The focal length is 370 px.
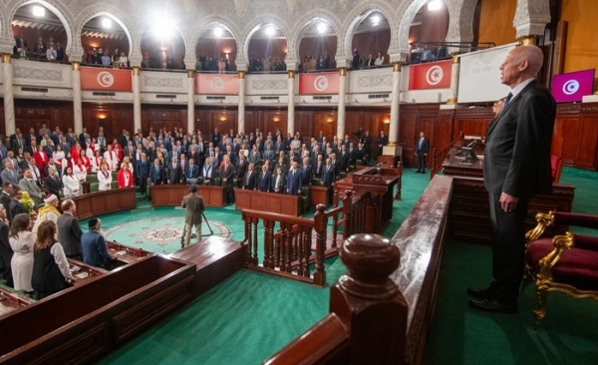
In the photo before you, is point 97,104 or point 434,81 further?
point 97,104

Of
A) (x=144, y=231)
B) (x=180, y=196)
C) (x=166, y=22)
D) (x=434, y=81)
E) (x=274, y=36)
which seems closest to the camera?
(x=144, y=231)

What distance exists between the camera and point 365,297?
84cm

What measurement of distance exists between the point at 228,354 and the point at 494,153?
88.9 inches

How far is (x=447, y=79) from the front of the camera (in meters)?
14.3

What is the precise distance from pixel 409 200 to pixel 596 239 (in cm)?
612

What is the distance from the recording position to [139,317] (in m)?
2.95

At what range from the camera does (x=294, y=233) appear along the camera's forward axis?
4.49 meters

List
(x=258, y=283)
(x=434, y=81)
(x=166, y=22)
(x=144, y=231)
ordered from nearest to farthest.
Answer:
(x=258, y=283)
(x=144, y=231)
(x=434, y=81)
(x=166, y=22)

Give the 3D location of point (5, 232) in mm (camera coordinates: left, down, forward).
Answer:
(3976, 682, 4992)

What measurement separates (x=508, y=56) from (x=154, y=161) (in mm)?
10632

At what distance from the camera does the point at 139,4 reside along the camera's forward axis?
16.9 m

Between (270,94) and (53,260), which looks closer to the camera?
(53,260)

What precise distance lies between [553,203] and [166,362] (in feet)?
12.3

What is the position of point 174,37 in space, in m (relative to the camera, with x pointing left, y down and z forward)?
(7.03, -8.21, 20.88)

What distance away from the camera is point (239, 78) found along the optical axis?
60.6ft

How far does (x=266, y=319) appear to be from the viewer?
314cm

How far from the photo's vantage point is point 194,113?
758 inches

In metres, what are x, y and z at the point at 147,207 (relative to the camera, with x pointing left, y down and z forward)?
(4.56, 0.76, 11.06)

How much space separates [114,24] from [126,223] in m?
15.3

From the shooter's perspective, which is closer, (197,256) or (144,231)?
(197,256)

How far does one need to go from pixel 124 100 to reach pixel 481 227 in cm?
1775

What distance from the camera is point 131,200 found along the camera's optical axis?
35.3ft
